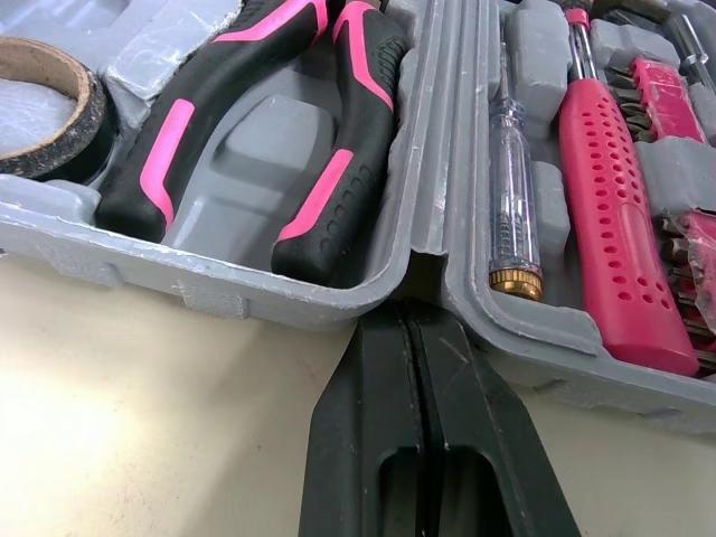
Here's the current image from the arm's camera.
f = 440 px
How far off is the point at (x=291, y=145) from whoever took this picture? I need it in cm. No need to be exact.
11 cm
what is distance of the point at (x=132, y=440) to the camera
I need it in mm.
80 mm
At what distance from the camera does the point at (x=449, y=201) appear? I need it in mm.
99 mm
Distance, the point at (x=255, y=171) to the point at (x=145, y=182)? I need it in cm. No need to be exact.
3 cm
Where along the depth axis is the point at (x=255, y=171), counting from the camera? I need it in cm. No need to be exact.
11 cm
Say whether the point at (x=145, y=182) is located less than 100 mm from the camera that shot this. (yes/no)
yes
